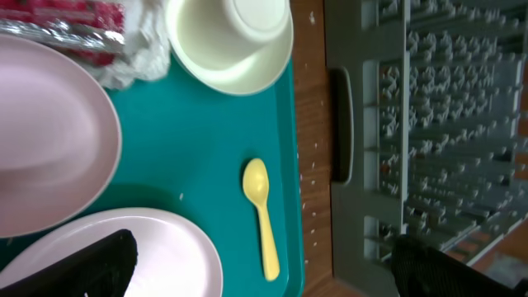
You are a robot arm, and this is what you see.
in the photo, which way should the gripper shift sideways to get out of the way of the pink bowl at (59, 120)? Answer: Right.
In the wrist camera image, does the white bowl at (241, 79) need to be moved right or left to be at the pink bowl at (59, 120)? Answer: Left.
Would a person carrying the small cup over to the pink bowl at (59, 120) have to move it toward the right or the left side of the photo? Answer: Left.
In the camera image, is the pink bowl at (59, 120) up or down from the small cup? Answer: Down.
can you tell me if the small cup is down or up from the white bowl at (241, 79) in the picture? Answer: Up.
